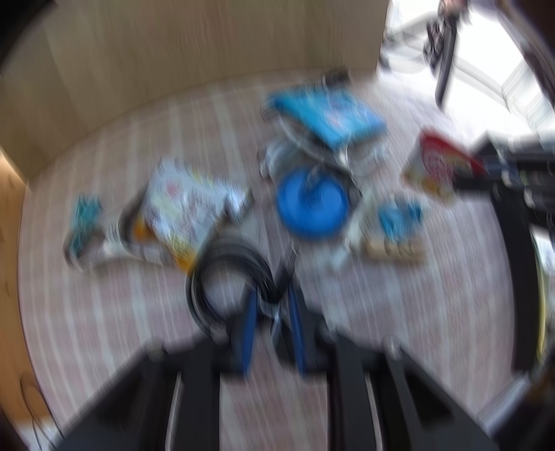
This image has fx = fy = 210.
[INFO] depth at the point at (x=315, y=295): 5.3 in.
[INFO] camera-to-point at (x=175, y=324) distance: 5.0 in.
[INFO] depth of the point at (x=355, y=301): 5.3 in.
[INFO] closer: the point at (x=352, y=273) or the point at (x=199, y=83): The point at (x=352, y=273).
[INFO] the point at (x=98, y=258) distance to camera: 4.7 in.
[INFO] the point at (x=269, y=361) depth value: 4.8 in.
